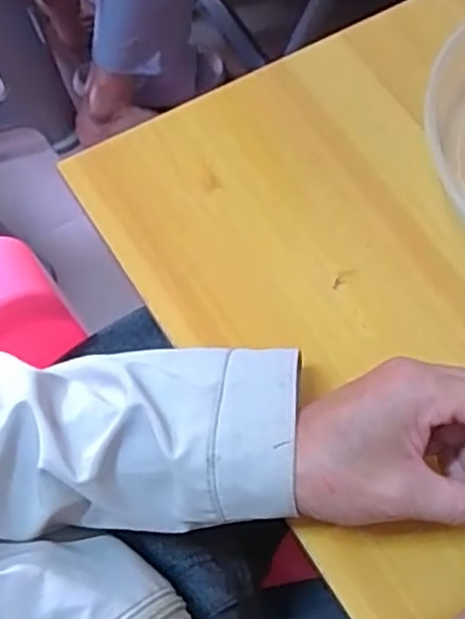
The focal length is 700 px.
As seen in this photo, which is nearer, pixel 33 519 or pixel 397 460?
pixel 397 460

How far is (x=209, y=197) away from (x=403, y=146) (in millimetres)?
128

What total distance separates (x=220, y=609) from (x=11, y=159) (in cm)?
91.6

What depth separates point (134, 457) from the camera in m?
0.33

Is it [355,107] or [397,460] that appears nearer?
[397,460]

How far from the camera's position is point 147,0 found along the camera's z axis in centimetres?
94.7

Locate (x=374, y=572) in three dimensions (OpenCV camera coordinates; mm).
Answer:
(74, 138, 345)

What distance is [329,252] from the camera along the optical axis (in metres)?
0.44

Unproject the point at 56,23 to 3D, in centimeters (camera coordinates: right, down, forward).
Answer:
(-27.4, -45.2, 126.8)

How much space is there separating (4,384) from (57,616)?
11.7 centimetres

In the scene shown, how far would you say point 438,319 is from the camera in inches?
16.08

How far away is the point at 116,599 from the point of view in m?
0.32

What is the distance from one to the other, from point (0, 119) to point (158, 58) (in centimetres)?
25.2

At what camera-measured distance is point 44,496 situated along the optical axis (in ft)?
1.10

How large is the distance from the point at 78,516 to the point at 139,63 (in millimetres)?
805

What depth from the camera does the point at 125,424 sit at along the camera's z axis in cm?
33.5

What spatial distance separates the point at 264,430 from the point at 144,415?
57 millimetres

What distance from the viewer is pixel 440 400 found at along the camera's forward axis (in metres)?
0.30

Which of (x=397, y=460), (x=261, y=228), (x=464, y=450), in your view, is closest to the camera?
(x=397, y=460)

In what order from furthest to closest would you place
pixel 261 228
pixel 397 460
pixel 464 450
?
pixel 261 228 → pixel 464 450 → pixel 397 460

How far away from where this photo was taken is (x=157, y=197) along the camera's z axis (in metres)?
0.46

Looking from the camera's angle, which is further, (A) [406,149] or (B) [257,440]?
(A) [406,149]

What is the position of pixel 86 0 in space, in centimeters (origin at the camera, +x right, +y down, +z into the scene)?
(-23.6, -50.8, 131.9)
